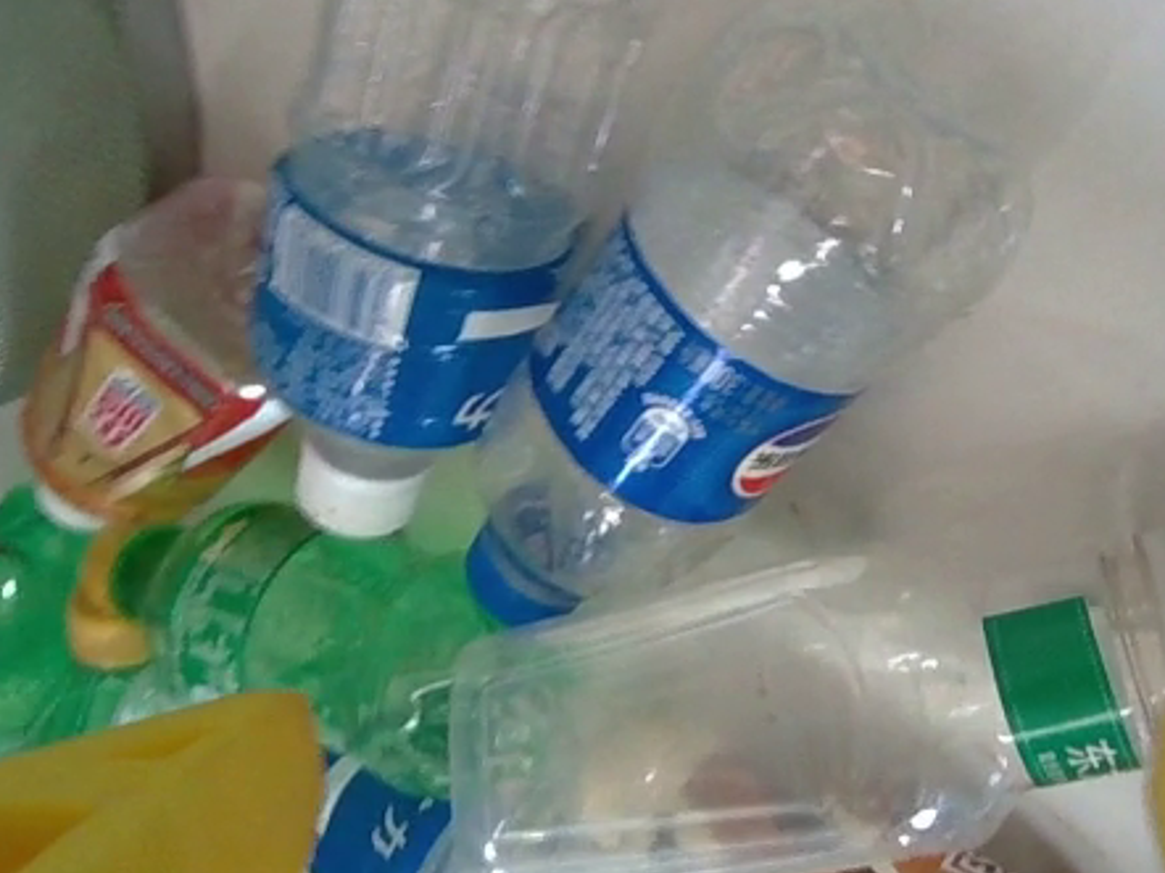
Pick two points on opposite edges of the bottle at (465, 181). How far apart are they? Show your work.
Physical size ~ 5.8 cm
Endpoints: (295, 142), (588, 210)
Apparent size = sqrt((588 - 295)**2 + (210 - 142)**2) = 301 px
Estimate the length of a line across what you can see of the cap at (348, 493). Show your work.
Physical size ~ 2.7 cm
Endpoints: (299, 482), (412, 509)
Apparent size = sqrt((412 - 299)**2 + (509 - 482)**2) = 116 px
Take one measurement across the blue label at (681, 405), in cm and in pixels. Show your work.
Physical size ~ 5.0 cm
Endpoints: (560, 311), (777, 479)
Apparent size = sqrt((777 - 560)**2 + (479 - 311)**2) = 274 px
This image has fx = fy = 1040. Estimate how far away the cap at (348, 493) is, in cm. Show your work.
Distance = focal length * physical size / apparent size = 1040 * 2.7 / 116 = 24.2 cm
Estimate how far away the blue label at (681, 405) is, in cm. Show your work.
Distance = focal length * physical size / apparent size = 1040 * 5.0 / 274 = 19.0 cm
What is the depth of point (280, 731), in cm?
8.7
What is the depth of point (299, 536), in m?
0.269
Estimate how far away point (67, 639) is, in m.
0.356
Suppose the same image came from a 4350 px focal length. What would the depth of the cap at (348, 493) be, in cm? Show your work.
Distance = focal length * physical size / apparent size = 4350 * 2.7 / 116 = 101.2 cm
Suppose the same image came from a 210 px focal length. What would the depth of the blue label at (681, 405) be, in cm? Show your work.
Distance = focal length * physical size / apparent size = 210 * 5.0 / 274 = 3.8 cm
